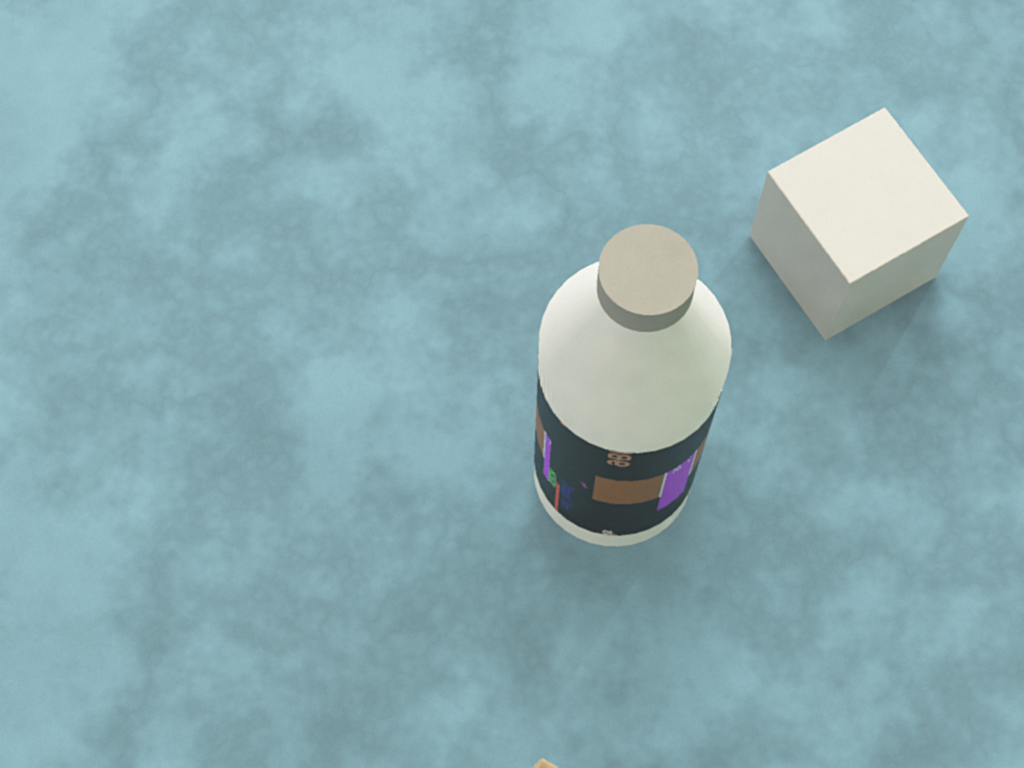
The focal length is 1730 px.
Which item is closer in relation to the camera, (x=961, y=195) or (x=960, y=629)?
(x=960, y=629)

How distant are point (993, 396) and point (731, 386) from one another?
0.107 meters

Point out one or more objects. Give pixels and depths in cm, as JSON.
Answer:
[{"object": "cube", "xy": [856, 223], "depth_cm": 67.2}]

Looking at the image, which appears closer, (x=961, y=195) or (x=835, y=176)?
(x=835, y=176)

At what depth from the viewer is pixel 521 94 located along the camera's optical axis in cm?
75.8

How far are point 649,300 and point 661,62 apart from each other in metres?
0.276

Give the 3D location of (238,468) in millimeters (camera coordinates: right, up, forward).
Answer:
(-110, -34, 695)

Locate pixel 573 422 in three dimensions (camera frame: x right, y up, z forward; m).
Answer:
(0.020, -0.013, 0.572)

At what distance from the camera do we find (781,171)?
680mm

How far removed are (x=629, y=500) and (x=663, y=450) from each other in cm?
5.1

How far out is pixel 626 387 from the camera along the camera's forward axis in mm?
548

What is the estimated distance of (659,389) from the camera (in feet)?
1.799

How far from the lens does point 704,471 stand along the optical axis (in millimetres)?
695

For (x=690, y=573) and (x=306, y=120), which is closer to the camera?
(x=690, y=573)

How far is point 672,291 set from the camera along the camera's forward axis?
1.693 ft

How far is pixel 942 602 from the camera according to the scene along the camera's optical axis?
675mm

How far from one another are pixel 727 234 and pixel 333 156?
0.565 ft

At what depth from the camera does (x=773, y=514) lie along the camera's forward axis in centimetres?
68.8
